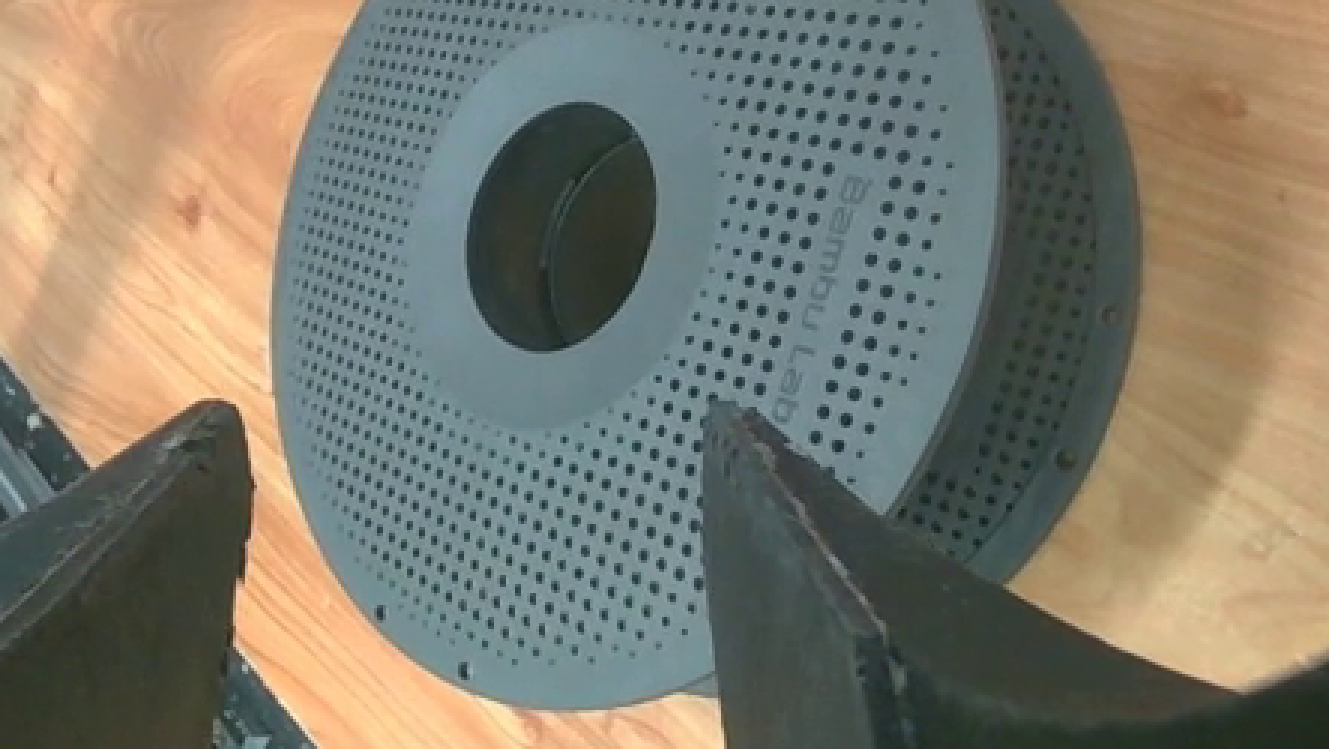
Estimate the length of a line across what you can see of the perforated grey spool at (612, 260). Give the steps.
Real size ≈ 20.8 cm
Edge pixels: (272, 389), (1104, 75)
Size in the image = √((1104 − 272)² + (389 − 75)²) = 889 px
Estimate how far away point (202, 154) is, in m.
0.51
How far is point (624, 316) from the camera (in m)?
0.26
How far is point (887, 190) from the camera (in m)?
0.22
